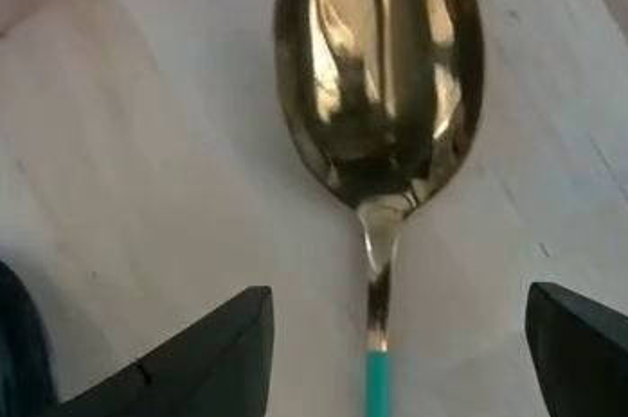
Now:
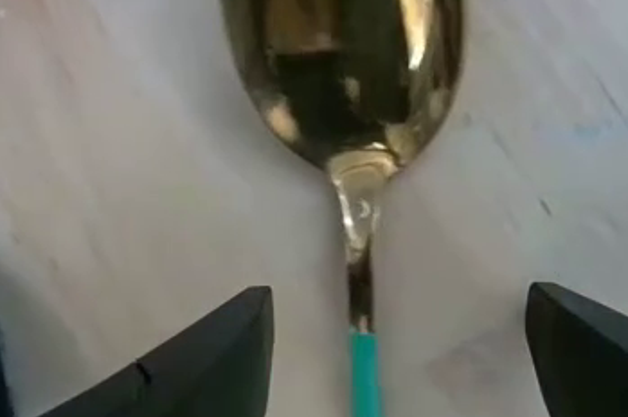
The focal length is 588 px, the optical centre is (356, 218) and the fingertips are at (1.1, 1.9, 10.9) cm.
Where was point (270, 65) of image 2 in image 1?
[316, 117]
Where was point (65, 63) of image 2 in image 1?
[118, 94]
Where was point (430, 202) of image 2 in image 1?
[444, 237]
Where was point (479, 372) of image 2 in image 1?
[479, 388]
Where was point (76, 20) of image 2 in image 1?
[131, 55]
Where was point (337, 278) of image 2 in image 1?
[358, 302]
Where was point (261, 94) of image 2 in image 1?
[305, 141]
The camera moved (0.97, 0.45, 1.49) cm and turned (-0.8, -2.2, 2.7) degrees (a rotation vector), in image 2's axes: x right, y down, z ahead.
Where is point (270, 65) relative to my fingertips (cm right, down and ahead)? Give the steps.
Match in image 1: (316, 117)
Lens distortion: small
With the camera's turn undone = (316, 117) rotated by (0.8, 2.2, -2.7) degrees = (334, 110)
Parallax in x = 334 - 270 = 64 px
Pixels from centre = 334 - 356 = -22 px
Depth = (focal length · move right - pixels from centre · move ahead) / parallax = (588 · 0.97 - (-22) · 1.49) / 64 = (570.36 - (-32.78)) / 64 = 603.14 / 64 = 9.4 cm
Right of the camera = (x - centre x) · depth / focal length = (270 - 356) · 9.4 / 588 = -1.4 cm
Down from the camera = (y - centre y) · depth / focal length = (65 - 218) · 9.4 / 588 = -2.4 cm
From the fingertips = (right, down, depth) - fingertips = (-1.4, -2.4, 9.4) - (1.1, 1.9, 10.9) = (-2.5, -4.3, -1.5) cm
Between the fingers? no
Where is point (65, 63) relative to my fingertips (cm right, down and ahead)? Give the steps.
Match in image 1: (118, 94)
Lens distortion: small
With the camera's turn undone = (118, 94) rotated by (0.8, 2.2, -2.7) degrees = (138, 98)
Parallax in x = 138 - 65 = 73 px
Pixels from centre = 138 - 356 = -218 px
Depth = (focal length · move right - pixels from centre · move ahead) / parallax = (588 · 0.97 - (-218) · 1.49) / 73 = (570.36 - (-324.82)) / 73 = 895.18 / 73 = 12.3 cm
Right of the camera = (x - centre x) · depth / focal length = (65 - 356) · 12.3 / 588 = -6.1 cm
Down from the camera = (y - centre y) · depth / focal length = (63 - 218) · 12.3 / 588 = -3.2 cm
From the fingertips = (right, down, depth) - fingertips = (-6.1, -3.2, 12.3) - (1.1, 1.9, 10.9) = (-7.2, -5.1, 1.4) cm
Between the fingers? no
